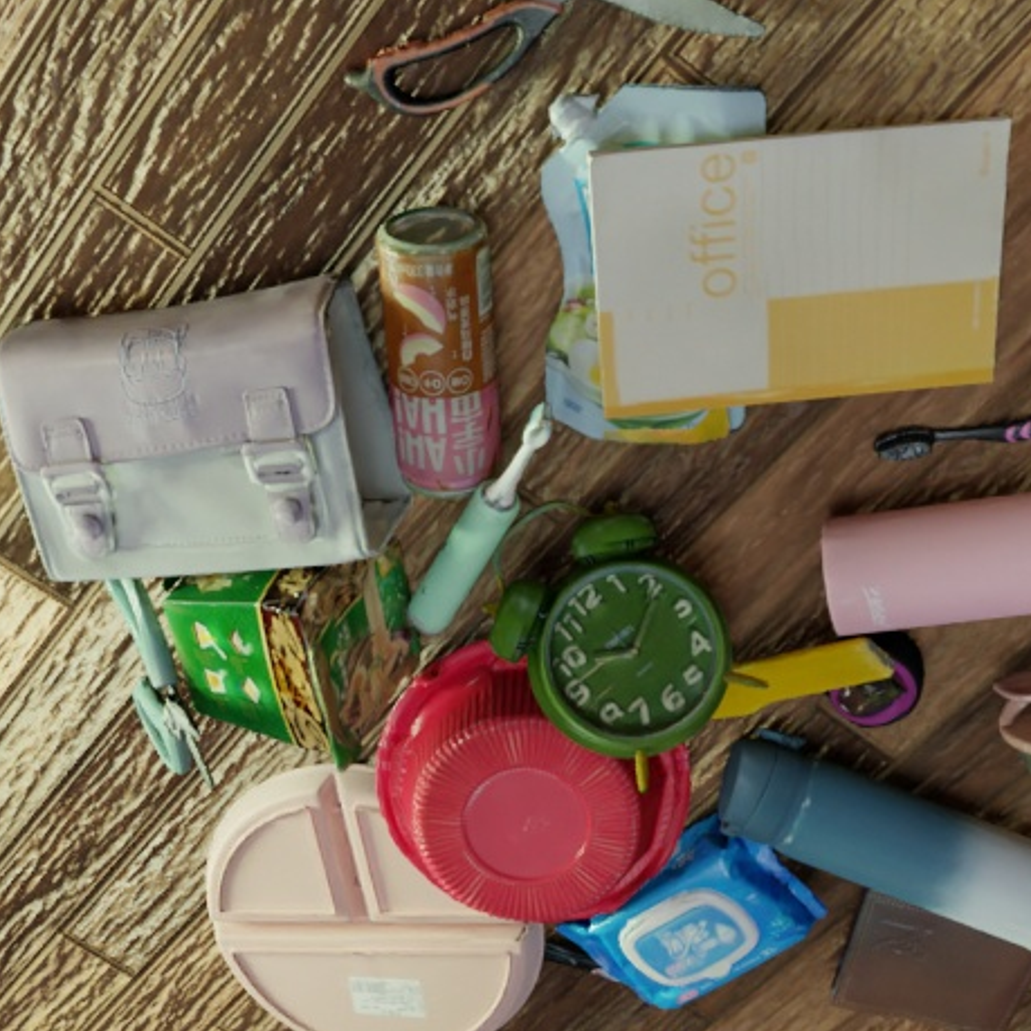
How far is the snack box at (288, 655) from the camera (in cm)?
117.6
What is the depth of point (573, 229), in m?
1.030
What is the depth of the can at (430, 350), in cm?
108.1
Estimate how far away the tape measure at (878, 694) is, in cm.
117.6
